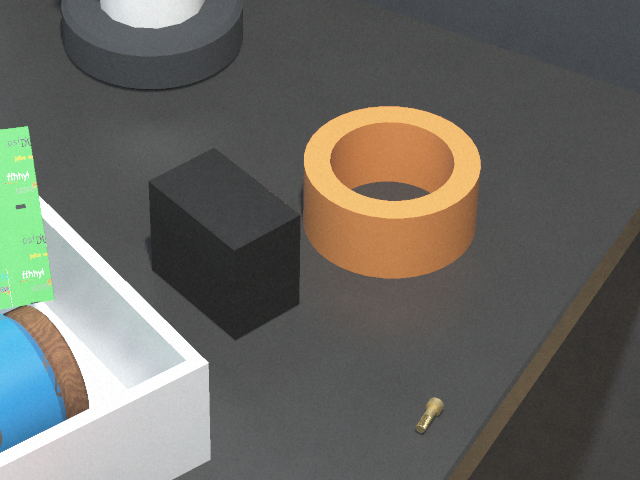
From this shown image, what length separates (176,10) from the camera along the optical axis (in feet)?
5.12

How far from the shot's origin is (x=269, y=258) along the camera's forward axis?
1.37 metres

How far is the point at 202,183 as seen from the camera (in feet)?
4.55

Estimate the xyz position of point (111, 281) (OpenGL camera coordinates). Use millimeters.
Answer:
(-116, -23, -1317)

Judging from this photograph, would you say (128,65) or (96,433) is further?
(128,65)

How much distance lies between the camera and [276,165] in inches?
59.60

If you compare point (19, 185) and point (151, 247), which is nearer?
point (19, 185)

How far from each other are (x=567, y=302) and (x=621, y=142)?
0.16 m

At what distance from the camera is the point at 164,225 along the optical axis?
55.03 inches

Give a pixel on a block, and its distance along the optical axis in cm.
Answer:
[225,242], 134.9 cm

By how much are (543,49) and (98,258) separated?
406 millimetres

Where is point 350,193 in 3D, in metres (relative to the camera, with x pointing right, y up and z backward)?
(0.018, 0.028, -1.419)

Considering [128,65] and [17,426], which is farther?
[128,65]

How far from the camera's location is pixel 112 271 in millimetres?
1323

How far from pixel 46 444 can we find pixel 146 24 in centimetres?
42.2

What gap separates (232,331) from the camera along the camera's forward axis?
138.8 centimetres

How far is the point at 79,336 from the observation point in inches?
54.47

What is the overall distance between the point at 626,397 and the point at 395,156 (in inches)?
14.13
